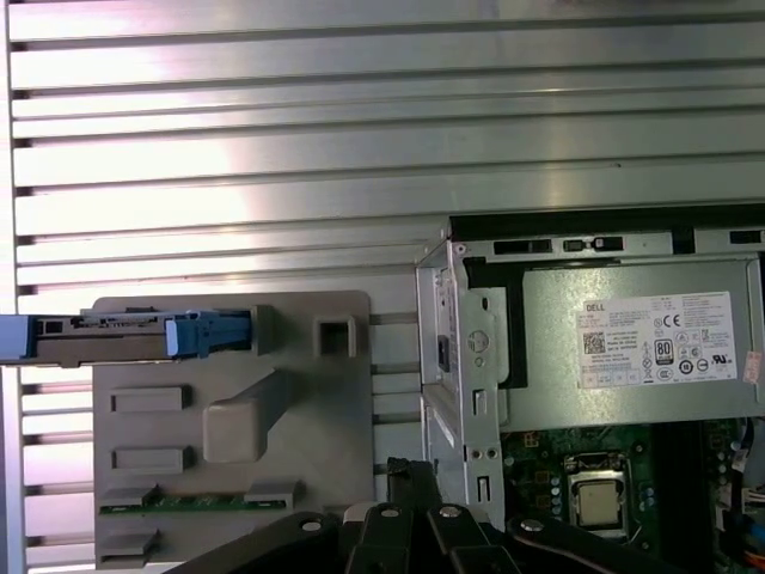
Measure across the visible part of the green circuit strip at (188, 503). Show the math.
Actual size ≈ 12.9 cm
Opposite edges: (106, 506), (283, 501)
Size in the image = √((283 − 106)² + (506 − 501)²) = 177 px
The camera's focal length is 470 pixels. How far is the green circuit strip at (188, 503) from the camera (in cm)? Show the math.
Depth = focal length × actual size ÷ size in the image = 470 × 12.9 ÷ 177 = 34.3 cm
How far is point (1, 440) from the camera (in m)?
0.371
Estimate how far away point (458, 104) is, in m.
0.390
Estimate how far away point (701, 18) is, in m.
0.396
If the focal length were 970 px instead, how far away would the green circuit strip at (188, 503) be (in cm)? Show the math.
Depth = focal length × actual size ÷ size in the image = 970 × 12.9 ÷ 177 = 70.7 cm
